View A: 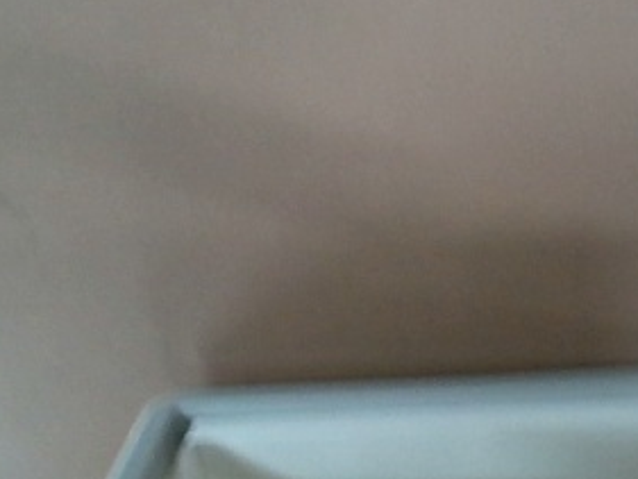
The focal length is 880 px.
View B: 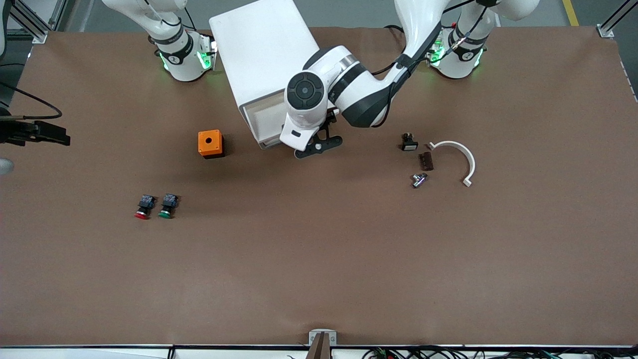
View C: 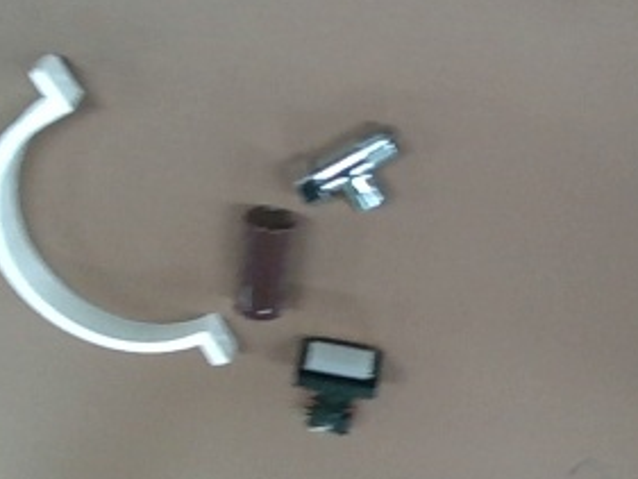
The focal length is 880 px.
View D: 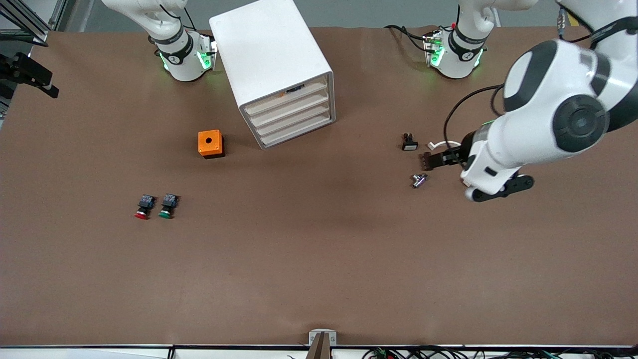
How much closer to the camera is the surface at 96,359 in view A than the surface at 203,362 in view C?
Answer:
0.166 m
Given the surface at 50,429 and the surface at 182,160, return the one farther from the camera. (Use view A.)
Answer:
the surface at 50,429
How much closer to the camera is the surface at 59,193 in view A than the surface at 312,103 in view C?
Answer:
0.117 m
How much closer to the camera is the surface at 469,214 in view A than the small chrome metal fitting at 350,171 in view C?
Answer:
0.140 m
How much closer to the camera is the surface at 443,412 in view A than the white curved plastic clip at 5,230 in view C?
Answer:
0.170 m
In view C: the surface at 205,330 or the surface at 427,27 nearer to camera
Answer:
the surface at 427,27
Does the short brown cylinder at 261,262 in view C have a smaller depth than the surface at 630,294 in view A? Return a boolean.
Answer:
false
